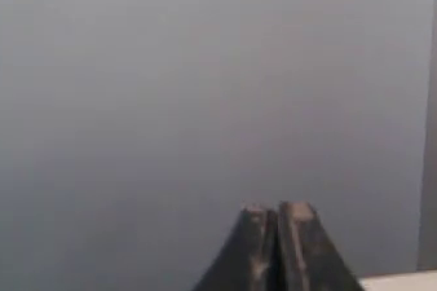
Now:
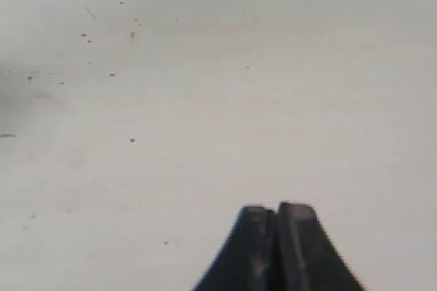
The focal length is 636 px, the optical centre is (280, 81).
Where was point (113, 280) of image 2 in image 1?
out of view
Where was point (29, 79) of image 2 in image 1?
out of view
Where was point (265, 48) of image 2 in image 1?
out of view
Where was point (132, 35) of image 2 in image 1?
out of view
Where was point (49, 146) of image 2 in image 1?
out of view
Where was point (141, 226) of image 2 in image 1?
out of view
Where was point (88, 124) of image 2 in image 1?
out of view
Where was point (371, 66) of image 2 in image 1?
out of view
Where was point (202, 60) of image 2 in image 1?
out of view
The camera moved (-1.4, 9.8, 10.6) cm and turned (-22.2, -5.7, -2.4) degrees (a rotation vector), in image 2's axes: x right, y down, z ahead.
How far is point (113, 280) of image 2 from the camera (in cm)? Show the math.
In image 1: out of view, so can't triangulate
Depth by eye ≈ 32.9 cm
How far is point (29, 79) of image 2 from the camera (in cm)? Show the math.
In image 1: out of view, so can't triangulate
Depth by eye ≈ 47.0 cm
